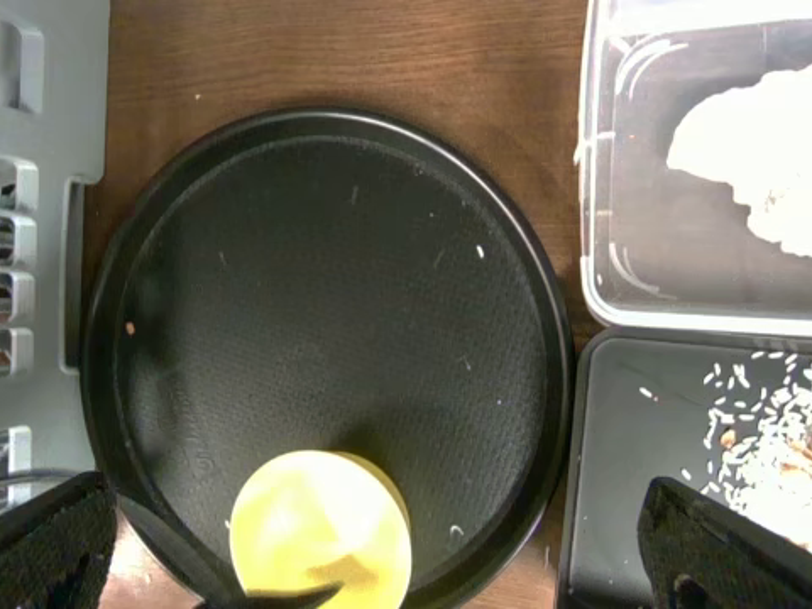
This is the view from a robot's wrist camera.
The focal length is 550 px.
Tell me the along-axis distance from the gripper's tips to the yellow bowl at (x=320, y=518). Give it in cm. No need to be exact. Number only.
21
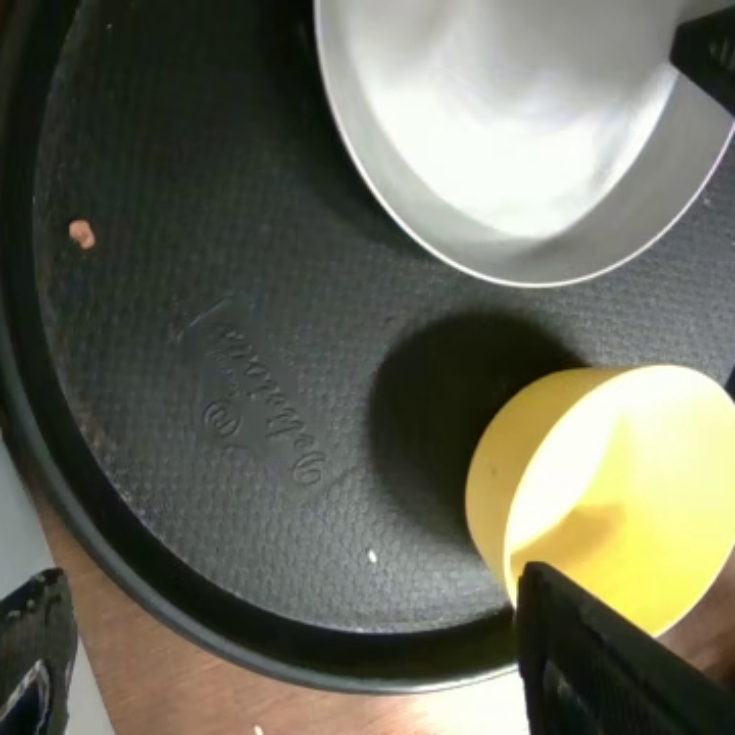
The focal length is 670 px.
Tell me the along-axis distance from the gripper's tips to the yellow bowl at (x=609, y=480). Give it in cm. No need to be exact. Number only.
18
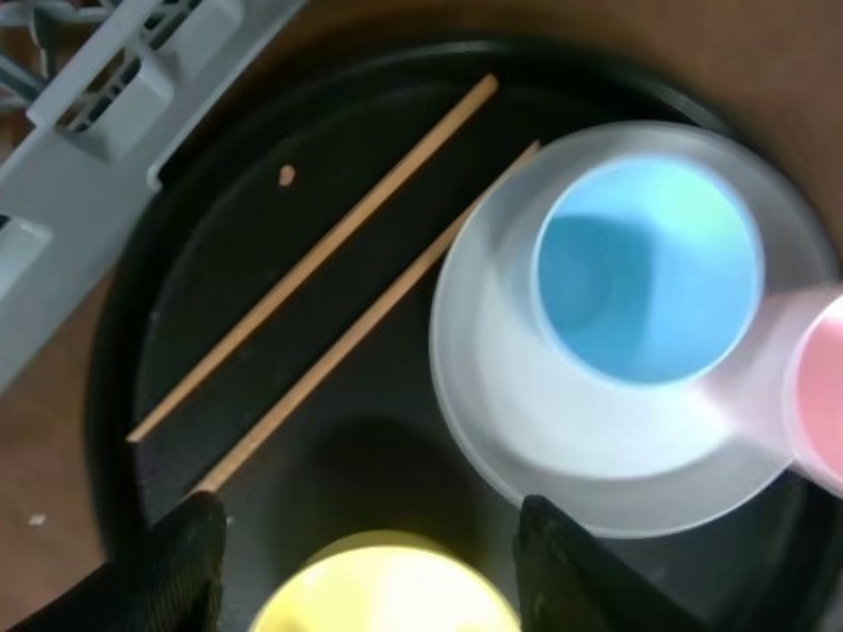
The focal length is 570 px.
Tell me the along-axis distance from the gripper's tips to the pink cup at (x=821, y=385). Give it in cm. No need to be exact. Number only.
9
